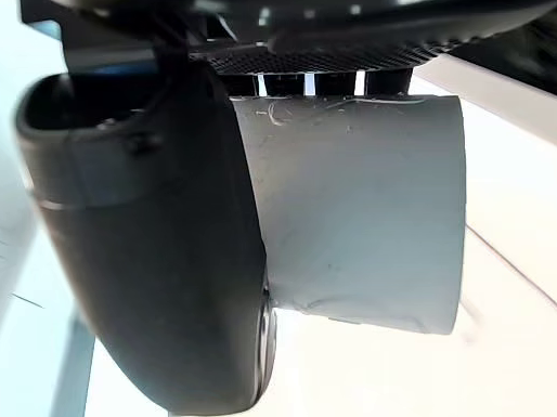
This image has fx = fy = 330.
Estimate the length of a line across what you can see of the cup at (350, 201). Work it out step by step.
Real size ≈ 6.2 cm
Edges: (349, 100), (352, 322)
Size in the image = sqrt((352 - 349)^2 + (322 - 100)^2) = 222 px
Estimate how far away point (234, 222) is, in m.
0.064
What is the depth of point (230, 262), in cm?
6.3
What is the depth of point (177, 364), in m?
0.066
